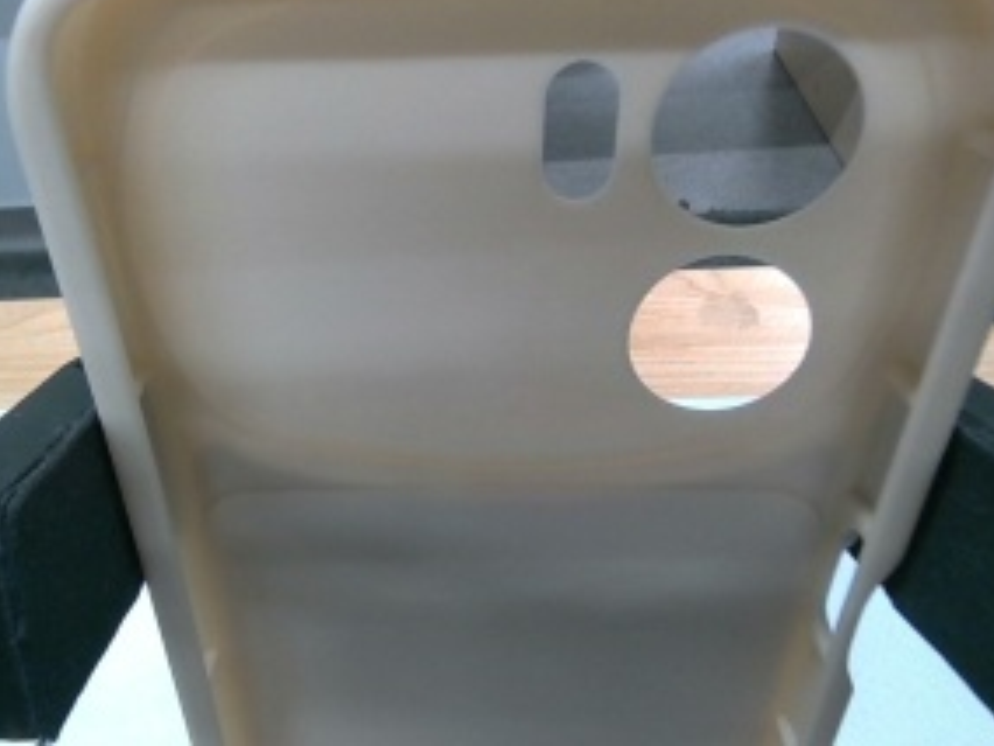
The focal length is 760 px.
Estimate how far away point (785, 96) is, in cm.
166.7
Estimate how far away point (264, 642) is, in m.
0.090
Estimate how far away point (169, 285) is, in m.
0.070
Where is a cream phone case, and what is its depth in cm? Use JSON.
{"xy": [530, 341], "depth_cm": 7.2}
